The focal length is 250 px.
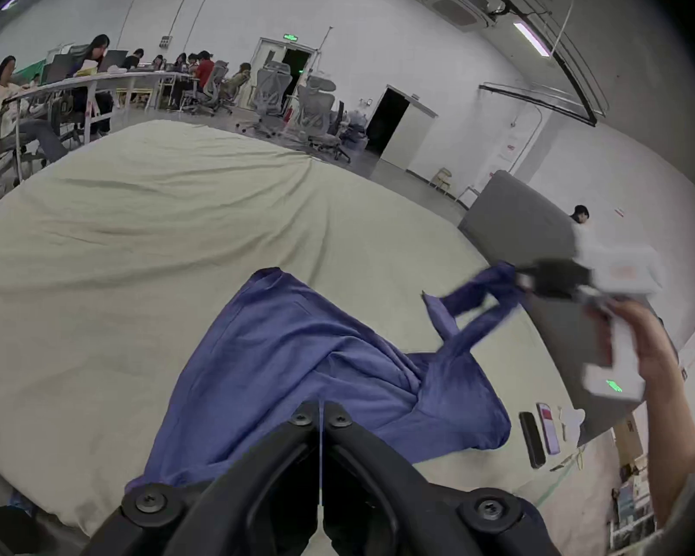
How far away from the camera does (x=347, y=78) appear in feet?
16.82

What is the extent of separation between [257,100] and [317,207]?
3.46 meters

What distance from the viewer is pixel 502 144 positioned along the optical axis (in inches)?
253.11

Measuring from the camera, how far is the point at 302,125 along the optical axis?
2.59 m

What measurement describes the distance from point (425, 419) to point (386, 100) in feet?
24.64

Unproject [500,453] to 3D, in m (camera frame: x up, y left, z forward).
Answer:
(-0.335, -0.314, 0.344)

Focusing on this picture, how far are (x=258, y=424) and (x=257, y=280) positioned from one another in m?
0.23

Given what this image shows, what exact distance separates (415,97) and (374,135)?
168.3 cm

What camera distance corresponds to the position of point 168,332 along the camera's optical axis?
0.833 ft

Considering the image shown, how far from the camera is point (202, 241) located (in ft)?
1.32

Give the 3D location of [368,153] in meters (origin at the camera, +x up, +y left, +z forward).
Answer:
(3.494, -0.626, 6.395)

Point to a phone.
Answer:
[548,429]

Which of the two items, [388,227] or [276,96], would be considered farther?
[276,96]

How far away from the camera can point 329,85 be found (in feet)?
7.18

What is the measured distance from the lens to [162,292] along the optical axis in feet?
0.94

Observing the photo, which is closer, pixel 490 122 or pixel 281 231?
pixel 281 231

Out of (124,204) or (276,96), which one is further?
(276,96)

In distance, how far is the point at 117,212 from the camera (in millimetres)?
338
